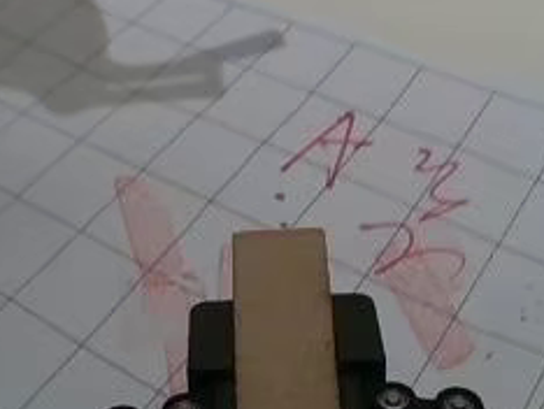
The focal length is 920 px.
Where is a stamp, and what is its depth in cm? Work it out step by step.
Location: (282, 347)
Edges: (236, 374), (336, 368)
Size in the image = √((336 - 236)² + (374 - 368)²) = 100 px
Real size ≈ 1.7 cm
Depth = focal length · real size / size in the image = 920 · 1.7 / 100 = 15.6 cm
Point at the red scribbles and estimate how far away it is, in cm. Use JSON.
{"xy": [345, 149], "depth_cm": 27.3}
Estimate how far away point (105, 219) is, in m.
0.259
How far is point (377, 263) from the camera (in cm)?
24.0
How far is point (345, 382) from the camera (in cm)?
14.9
